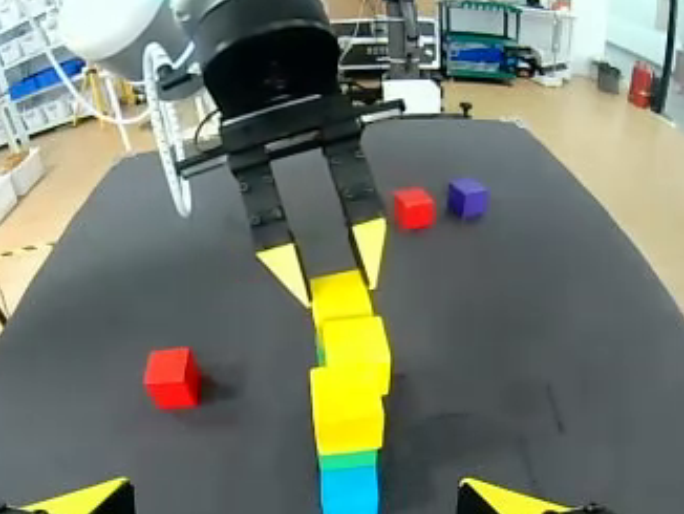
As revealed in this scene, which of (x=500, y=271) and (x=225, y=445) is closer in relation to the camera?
(x=225, y=445)

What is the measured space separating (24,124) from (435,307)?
508.7 centimetres

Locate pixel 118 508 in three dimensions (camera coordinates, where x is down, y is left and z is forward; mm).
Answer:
(59, 54, 84)

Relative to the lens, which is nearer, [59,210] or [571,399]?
[571,399]

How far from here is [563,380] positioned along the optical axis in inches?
11.23

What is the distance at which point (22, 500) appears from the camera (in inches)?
8.50

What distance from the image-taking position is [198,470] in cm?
24.4

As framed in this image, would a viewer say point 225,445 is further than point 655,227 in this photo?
No

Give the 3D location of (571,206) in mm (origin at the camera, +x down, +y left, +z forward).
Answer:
(-69, -272, 477)

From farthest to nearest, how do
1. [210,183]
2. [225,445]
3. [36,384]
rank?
[210,183], [36,384], [225,445]

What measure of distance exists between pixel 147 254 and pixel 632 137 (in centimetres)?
355.9

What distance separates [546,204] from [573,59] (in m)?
4.919

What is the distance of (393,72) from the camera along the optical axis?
2.540m

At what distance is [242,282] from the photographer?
1.289 feet

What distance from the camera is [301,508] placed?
0.223m

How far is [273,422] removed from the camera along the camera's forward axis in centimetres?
27.3

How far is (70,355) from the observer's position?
329 millimetres

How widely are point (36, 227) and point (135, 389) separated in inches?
99.76

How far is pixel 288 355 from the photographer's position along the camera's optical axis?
12.63 inches

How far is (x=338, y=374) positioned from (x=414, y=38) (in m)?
2.547

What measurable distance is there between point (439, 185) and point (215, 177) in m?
0.288

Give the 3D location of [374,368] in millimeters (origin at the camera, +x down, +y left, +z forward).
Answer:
(50, -15, 198)

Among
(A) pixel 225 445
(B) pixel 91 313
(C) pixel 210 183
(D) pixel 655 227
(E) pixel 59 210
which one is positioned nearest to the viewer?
(A) pixel 225 445
